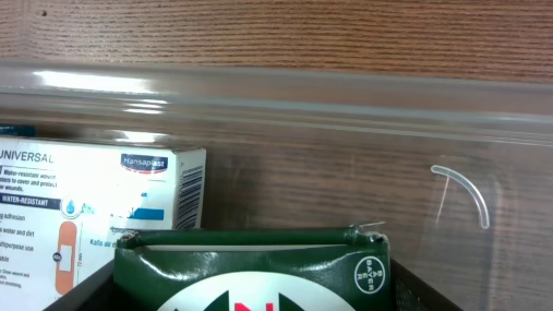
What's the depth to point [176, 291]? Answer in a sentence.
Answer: The camera's distance to point [176, 291] comes out to 7.2cm.
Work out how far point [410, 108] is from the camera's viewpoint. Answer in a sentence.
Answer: Point [410, 108] lies at roughly 14.4cm from the camera.
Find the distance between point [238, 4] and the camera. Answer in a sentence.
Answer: In this image, the depth of point [238, 4] is roughly 15.0cm.
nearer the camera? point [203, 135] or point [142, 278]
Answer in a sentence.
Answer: Of point [203, 135] and point [142, 278], the camera is closer to point [142, 278].
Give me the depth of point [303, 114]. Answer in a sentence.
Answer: In this image, the depth of point [303, 114] is roughly 14.8cm.
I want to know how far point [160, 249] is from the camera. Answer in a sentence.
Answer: Point [160, 249] sits 7.5cm from the camera.
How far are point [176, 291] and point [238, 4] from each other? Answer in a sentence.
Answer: The real-world distance between point [176, 291] and point [238, 4] is approximately 12.1cm.
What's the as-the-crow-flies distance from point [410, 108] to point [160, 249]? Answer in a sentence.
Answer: Between point [410, 108] and point [160, 249], the distance is 11.2cm.
